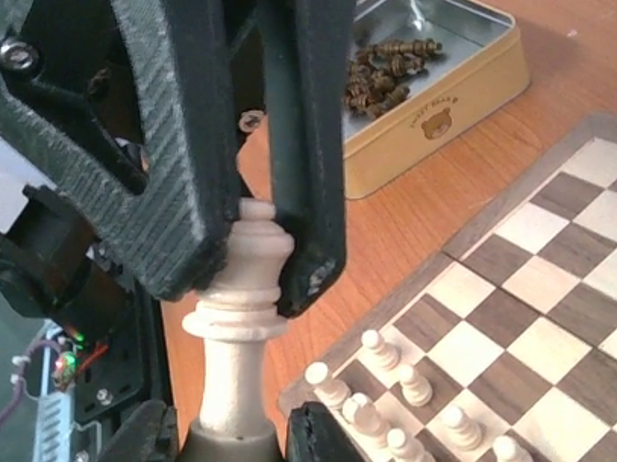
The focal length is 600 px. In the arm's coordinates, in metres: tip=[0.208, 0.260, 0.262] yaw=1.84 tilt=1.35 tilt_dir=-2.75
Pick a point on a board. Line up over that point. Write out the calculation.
Board: pixel (558, 323)
Spot straight below the gripper: (239, 424)
Gap right in the picture ≈ 0.071 m
Gap up in the picture ≈ 0.147 m
Picture right, in the arm's axes = (cos(yaw), sin(yaw)) = (cos(1.84), sin(1.84)) = (-0.266, 0.964)
Picture up, in the arm's axes = (-sin(yaw), cos(yaw)) = (-0.964, -0.266)
Move = gap right · picture right + gap up · picture up = 0.071 · (-0.266, 0.964) + 0.147 · (-0.964, -0.266) = (-0.161, 0.029) m
Goal = tip + move = (0.208, 0.260) + (-0.161, 0.029) = (0.047, 0.289) m
Distance to move = √((-0.161)² + 0.029²) = 0.164 m
Lined up before moving (within 0.02 m)? 0.164 ≥ 0.02, so no
